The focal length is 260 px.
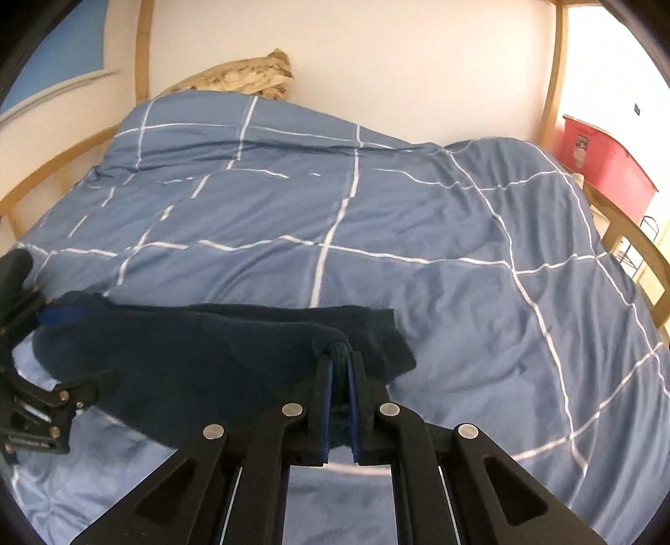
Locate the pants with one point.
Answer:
(189,356)

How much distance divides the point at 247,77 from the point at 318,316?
2.363 ft

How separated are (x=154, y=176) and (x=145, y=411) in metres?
0.61

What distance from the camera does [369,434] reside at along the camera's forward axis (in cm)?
6.7

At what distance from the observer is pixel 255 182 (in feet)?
1.52

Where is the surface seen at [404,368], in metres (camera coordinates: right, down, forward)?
(0.060, 0.073, 0.225)

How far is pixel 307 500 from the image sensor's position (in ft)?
0.49

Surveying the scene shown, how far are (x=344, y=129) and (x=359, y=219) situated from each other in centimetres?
48.1

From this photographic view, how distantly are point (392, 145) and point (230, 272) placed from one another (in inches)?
27.01

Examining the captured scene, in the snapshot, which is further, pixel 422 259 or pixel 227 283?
pixel 422 259

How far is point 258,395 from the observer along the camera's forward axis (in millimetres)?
165

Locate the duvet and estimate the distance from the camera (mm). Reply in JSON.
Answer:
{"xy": [376, 210], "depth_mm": 416}

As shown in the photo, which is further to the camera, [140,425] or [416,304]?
[416,304]

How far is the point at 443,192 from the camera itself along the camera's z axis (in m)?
0.52

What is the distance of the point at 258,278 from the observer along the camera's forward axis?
320 mm

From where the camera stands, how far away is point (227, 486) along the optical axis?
0.05 meters

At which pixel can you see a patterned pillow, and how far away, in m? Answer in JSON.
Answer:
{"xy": [243, 78], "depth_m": 0.520}

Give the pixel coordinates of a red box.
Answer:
(602,167)

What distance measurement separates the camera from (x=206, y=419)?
0.529ft

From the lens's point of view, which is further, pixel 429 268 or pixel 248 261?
pixel 429 268

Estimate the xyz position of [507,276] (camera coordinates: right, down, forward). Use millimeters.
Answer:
(268, -20, 348)
